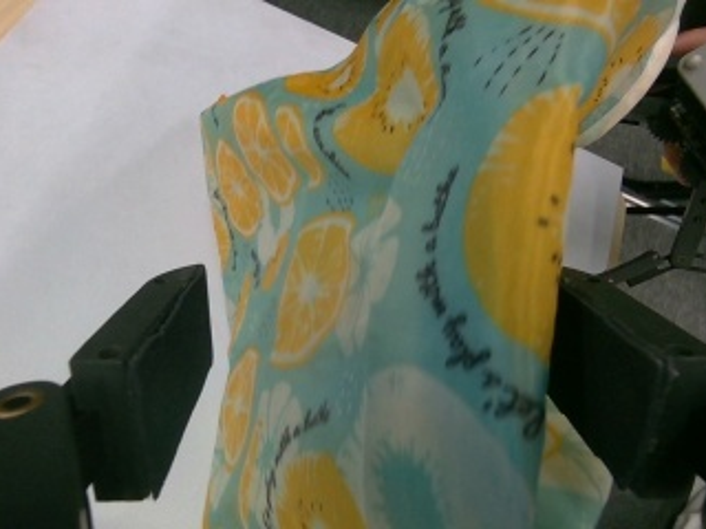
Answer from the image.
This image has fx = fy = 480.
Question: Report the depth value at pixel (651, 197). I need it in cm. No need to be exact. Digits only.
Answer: 157

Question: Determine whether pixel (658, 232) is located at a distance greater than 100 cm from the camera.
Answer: Yes.

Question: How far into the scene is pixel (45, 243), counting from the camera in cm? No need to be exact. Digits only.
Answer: 30

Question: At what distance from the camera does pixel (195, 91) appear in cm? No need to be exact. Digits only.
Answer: 37

